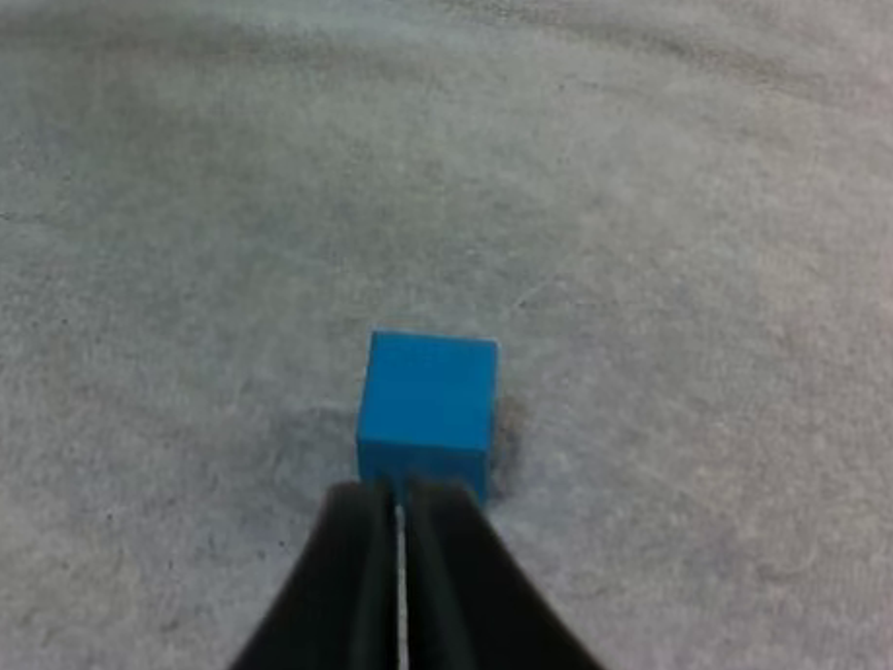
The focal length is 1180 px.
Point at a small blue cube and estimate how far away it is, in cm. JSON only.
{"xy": [425, 411], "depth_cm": 35.9}
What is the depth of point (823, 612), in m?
0.342
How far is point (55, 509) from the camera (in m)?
0.377
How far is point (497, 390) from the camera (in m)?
0.397
